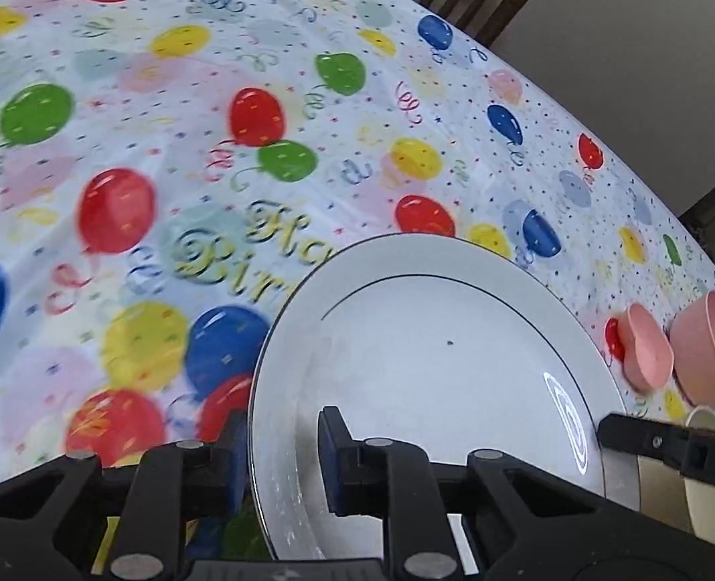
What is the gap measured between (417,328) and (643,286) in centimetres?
34.5

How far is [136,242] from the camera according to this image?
22.6 cm

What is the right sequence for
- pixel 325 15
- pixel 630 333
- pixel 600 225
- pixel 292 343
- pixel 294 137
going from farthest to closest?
pixel 600 225
pixel 325 15
pixel 630 333
pixel 294 137
pixel 292 343

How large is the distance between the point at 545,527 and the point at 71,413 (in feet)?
0.608

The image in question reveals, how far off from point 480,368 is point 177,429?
0.134m

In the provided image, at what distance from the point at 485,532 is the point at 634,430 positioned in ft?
0.535

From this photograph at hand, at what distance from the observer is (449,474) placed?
0.336ft

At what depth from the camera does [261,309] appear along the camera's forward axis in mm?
243

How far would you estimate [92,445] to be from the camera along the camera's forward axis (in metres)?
0.178

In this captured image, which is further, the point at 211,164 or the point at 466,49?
the point at 466,49

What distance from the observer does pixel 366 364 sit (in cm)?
19.0

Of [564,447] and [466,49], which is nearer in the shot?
[564,447]

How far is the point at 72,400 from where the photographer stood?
0.182m

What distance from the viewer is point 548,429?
216 millimetres

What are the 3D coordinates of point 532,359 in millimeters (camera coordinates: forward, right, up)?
(228, 84, -32)

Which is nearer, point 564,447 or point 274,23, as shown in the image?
point 564,447

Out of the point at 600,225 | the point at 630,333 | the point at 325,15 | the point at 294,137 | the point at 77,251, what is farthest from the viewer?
the point at 600,225

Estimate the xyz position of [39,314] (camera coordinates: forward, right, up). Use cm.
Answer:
(18.6, -13.7, -1.0)

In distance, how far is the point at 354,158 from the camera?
32.3 centimetres

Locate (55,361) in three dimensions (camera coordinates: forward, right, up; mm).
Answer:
(185, -128, -30)

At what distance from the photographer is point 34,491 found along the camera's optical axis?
73 mm

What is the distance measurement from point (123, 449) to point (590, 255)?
1.267 feet

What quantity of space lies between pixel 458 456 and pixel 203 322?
0.425 feet
